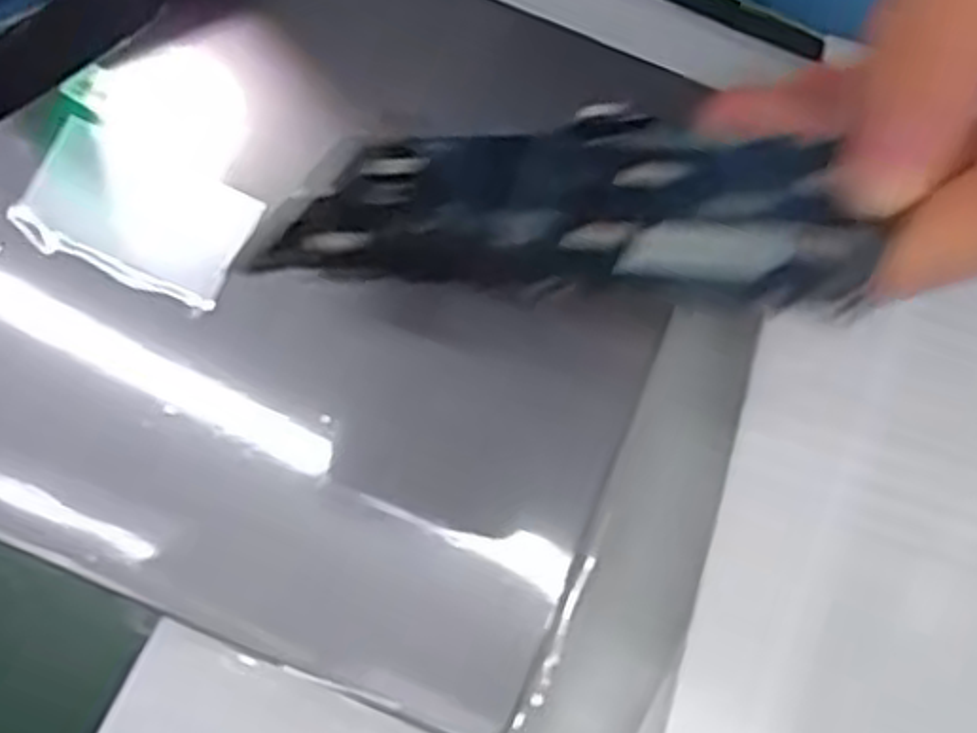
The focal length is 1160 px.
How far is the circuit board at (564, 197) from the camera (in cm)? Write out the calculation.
Edges: (298, 209), (883, 250)
True size ≈ 10.8 cm
Size in pixels = √((883 - 298)² + (250 - 209)²) = 586 px
Depth = focal length × true size / size in pixels = 1160 × 10.8 / 586 = 21.4 cm
